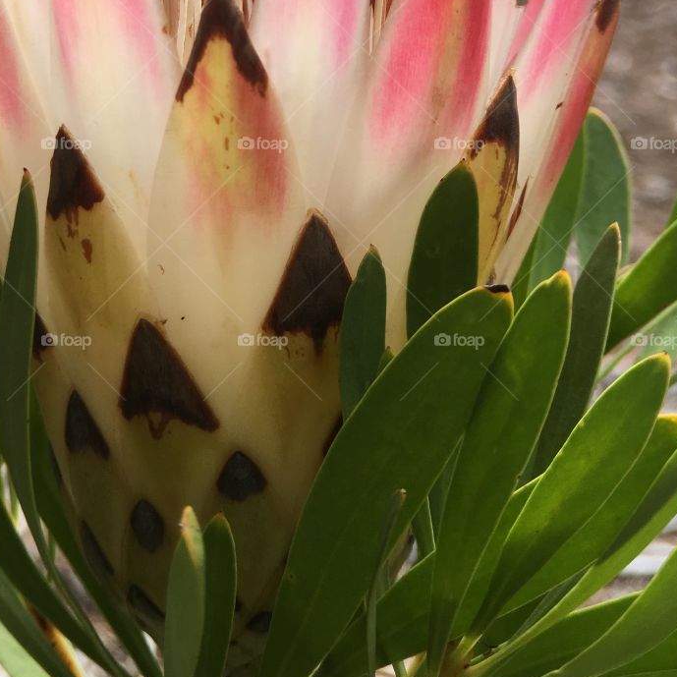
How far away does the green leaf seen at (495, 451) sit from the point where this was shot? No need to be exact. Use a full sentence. The picture puts the green leaf seen at (495, 451) at a depth of 235 mm.
